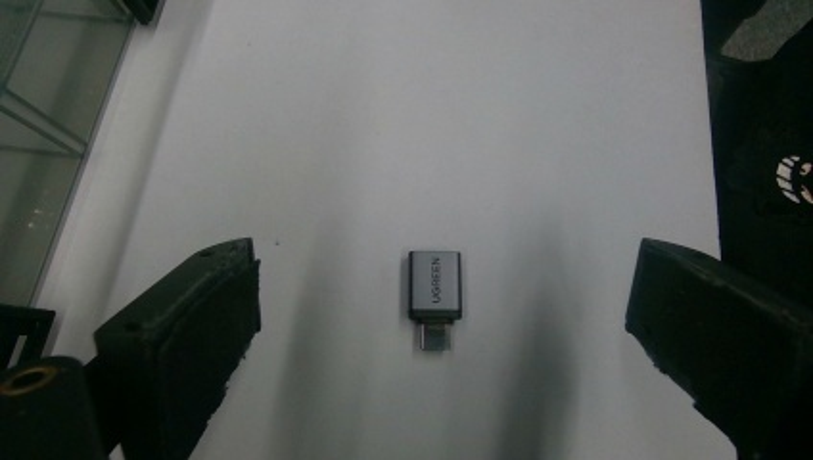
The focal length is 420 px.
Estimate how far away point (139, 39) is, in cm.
13.7
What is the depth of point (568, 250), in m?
0.12
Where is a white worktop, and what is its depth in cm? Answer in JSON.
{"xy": [535, 115], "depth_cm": 13.5}
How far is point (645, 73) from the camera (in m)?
0.14
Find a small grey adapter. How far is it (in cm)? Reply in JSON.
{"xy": [434, 286], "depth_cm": 11.2}
